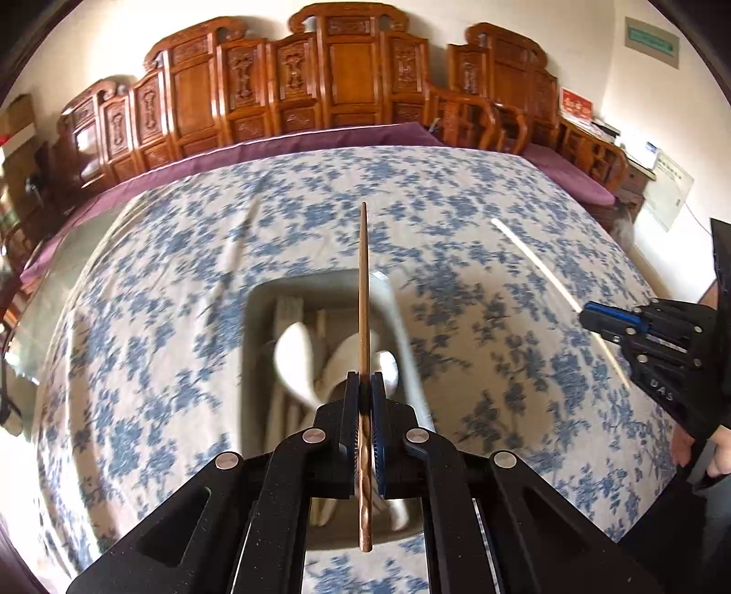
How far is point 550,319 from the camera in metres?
0.28

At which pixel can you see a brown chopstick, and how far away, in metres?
(364,283), 0.155 metres

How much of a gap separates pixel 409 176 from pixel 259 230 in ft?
0.95

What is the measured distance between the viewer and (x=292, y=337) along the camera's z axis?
198 millimetres

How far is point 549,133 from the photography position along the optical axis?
1088mm

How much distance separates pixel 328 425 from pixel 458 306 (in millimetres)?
236

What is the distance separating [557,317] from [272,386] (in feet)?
1.05

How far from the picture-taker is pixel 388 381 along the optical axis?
0.686 feet

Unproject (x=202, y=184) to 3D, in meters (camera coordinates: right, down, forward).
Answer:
(-0.348, -0.269, 0.483)

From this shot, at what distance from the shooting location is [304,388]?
0.604 ft

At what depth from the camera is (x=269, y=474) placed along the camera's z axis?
0.197 feet

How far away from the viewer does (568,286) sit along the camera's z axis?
0.31m

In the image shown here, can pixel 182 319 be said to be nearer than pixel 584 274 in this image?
Yes

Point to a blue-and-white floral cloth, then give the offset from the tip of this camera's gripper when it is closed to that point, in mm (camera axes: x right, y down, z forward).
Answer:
(182, 255), offset (-265, -115, 210)

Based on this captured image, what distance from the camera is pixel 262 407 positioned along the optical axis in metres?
0.20

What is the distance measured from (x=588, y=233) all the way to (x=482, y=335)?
38.9 centimetres

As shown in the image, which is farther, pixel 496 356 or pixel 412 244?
pixel 412 244

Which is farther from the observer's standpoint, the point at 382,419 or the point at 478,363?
the point at 478,363

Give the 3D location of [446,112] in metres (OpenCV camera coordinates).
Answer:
(0.315, -0.773, 0.862)
